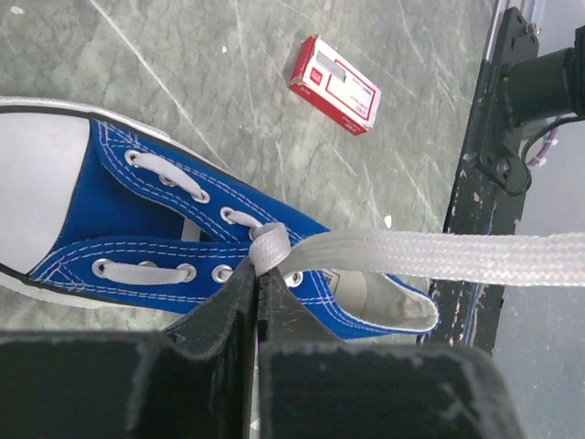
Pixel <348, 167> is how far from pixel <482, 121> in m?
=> 0.192
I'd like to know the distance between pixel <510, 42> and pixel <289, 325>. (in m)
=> 0.477
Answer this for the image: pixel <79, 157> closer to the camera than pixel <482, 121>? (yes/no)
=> Yes
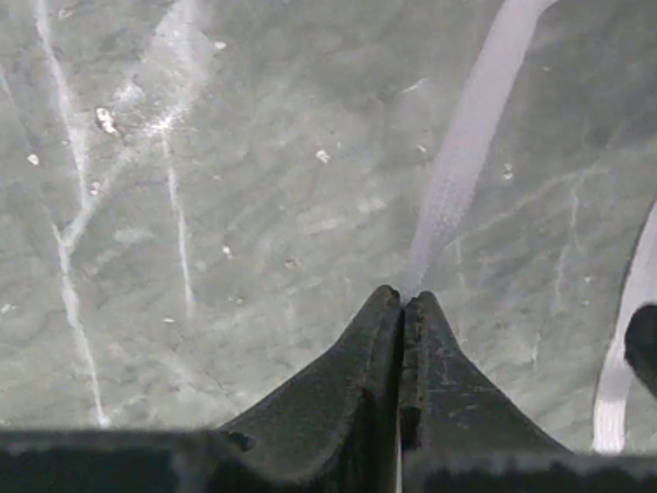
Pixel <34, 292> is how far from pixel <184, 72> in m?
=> 0.078
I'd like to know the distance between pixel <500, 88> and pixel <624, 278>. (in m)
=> 0.078
